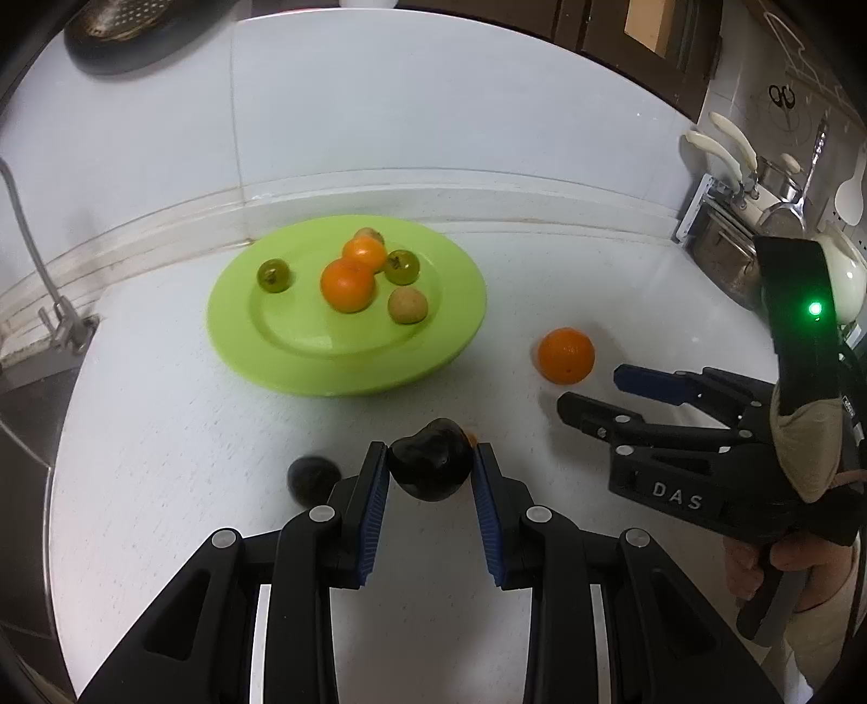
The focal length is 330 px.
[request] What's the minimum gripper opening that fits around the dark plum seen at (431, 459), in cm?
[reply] 2.9 cm
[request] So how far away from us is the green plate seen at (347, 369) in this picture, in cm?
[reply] 20.1 cm
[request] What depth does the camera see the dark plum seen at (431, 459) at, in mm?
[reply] 106 mm
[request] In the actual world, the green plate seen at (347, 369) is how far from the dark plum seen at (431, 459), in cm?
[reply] 11.2 cm
